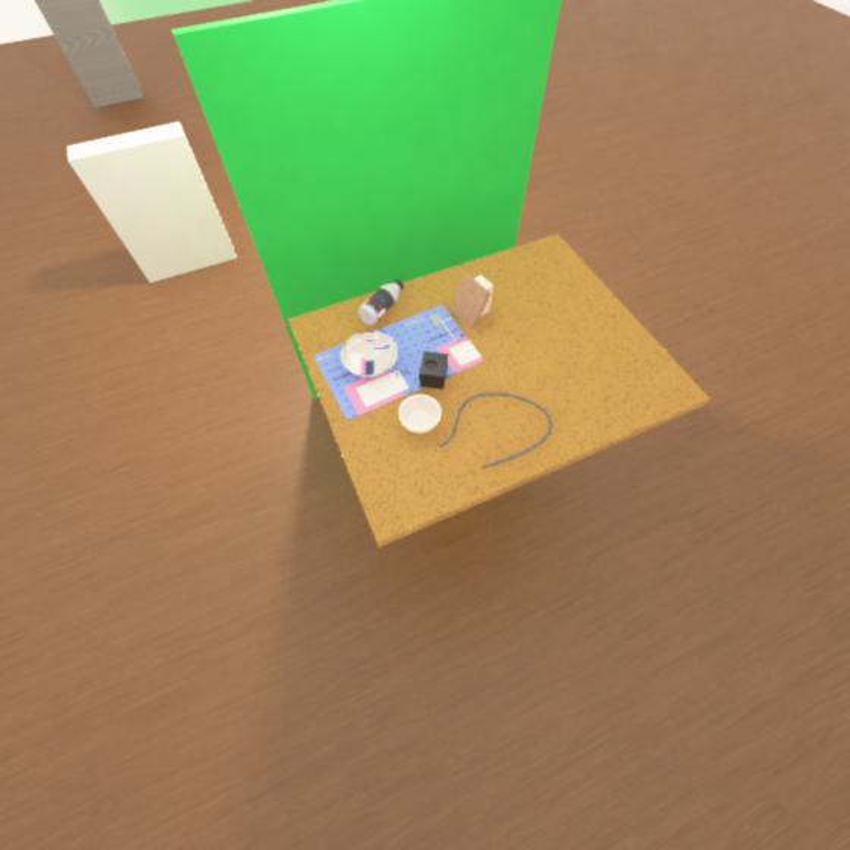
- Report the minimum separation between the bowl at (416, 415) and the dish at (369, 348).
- about 0.093 m
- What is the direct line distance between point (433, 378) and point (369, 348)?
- about 0.188 m
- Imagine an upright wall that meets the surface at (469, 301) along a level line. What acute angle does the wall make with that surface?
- about 23°
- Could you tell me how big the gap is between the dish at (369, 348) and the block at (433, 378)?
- about 0.059 m
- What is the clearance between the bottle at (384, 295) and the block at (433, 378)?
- about 0.162 m
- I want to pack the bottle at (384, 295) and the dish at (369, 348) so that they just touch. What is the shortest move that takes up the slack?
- about 0.036 m
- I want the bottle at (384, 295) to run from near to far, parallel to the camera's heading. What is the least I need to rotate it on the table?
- about 36°
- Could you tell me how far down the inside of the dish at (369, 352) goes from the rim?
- about 0.023 m
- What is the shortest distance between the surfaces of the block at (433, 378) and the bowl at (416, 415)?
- about 0.045 m
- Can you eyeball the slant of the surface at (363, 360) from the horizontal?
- about 0°
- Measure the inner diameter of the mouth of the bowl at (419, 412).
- about 0.079 m
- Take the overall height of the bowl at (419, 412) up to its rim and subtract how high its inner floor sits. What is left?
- about 0.031 m
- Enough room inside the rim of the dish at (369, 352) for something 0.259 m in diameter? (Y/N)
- N
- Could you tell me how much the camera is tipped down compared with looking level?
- about 59°
